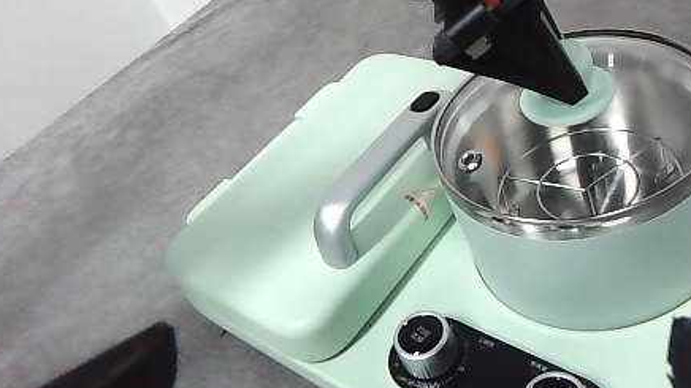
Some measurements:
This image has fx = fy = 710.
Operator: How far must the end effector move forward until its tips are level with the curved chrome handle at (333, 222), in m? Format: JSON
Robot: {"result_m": 0.282}
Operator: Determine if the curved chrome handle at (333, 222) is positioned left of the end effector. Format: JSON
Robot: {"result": true}
